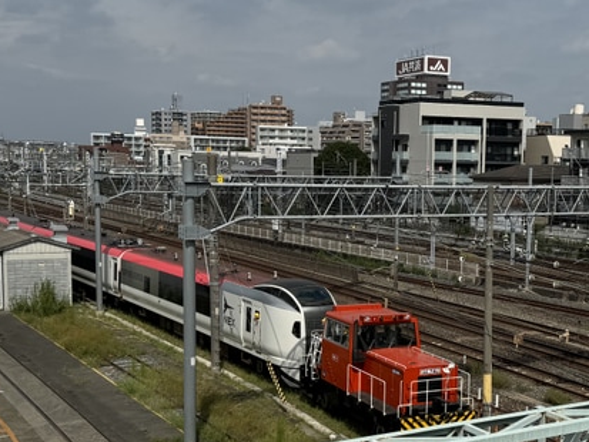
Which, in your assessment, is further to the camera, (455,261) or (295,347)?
(455,261)

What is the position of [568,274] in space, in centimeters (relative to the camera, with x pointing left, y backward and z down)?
(-1354, -4674, 263)

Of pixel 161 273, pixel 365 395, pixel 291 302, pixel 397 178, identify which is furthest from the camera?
pixel 397 178

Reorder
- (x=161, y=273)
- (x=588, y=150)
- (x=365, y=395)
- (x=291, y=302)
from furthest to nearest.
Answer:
(x=588, y=150) > (x=161, y=273) > (x=291, y=302) > (x=365, y=395)

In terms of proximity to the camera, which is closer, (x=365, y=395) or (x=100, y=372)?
(x=365, y=395)

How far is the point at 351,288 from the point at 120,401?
17.0 m

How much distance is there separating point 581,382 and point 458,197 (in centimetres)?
1508

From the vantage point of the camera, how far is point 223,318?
29.0 metres

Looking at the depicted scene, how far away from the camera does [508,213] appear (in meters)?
28.9

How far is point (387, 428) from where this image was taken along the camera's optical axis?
20617mm

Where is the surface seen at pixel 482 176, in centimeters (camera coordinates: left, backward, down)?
(-1493, -7595, -356)

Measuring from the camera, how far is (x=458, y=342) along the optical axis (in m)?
29.8

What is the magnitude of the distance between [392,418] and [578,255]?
124 feet

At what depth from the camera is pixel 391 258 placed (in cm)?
5016

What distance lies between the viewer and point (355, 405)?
2164 cm

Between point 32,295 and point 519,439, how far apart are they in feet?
110

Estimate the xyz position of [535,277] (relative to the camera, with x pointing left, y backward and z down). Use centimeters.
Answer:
(-1162, -4574, 271)

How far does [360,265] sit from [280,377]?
2560 cm

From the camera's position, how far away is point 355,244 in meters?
55.5

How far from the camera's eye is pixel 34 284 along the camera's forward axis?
39.4 metres

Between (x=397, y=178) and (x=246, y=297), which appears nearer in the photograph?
(x=246, y=297)

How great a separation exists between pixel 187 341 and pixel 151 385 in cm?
606

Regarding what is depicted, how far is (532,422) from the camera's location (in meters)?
8.51
